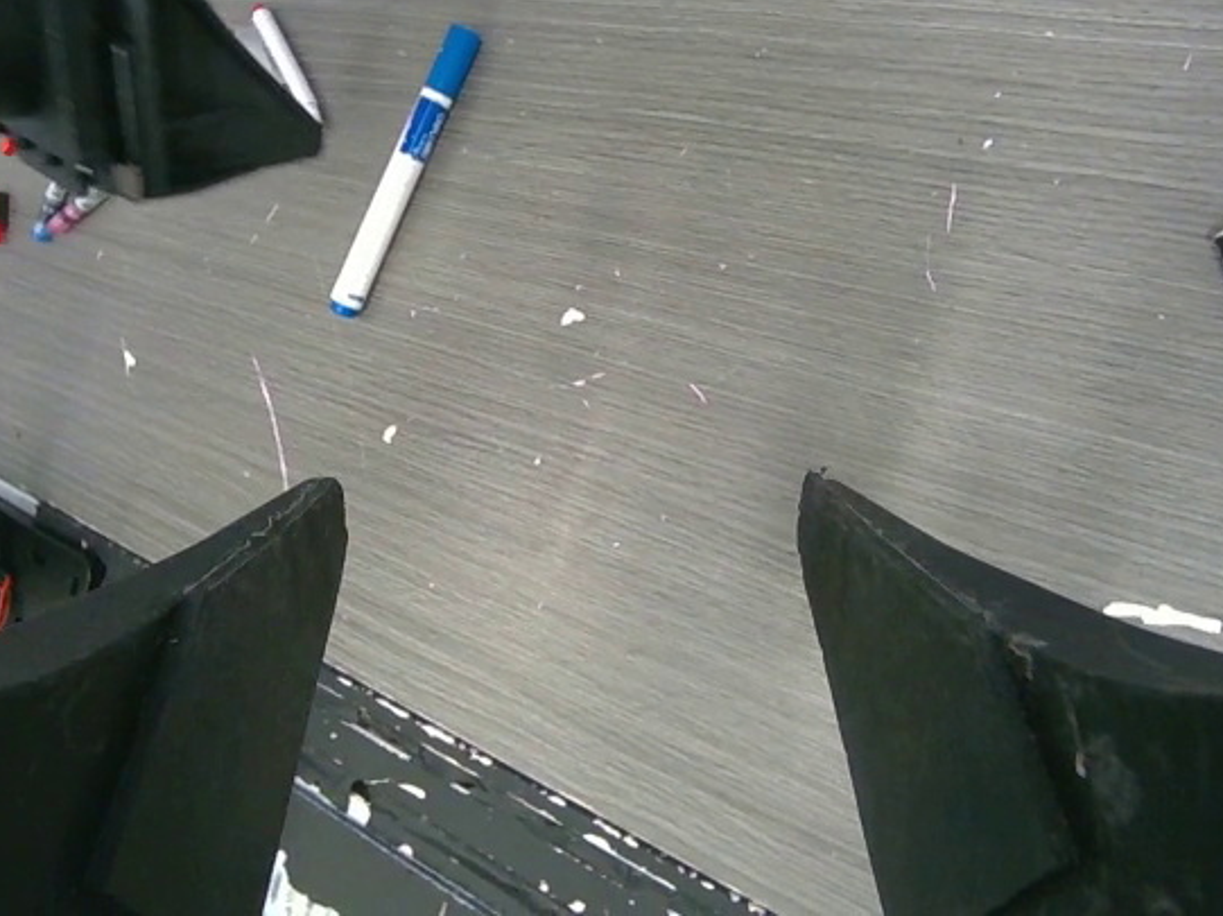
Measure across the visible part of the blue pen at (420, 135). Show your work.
True size: about 14.1 cm
Endpoints: (341, 312), (468, 29)
Size in pixels = sqrt((468 - 341)^2 + (312 - 29)^2) = 310 px
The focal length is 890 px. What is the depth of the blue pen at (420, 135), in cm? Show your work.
Depth = focal length * true size / size in pixels = 890 * 14.1 / 310 = 40.5 cm
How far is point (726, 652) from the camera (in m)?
0.34
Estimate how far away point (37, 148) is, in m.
0.28
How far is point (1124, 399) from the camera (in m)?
0.29
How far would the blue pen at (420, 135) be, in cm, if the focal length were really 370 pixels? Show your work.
Depth = focal length * true size / size in pixels = 370 * 14.1 / 310 = 16.8 cm
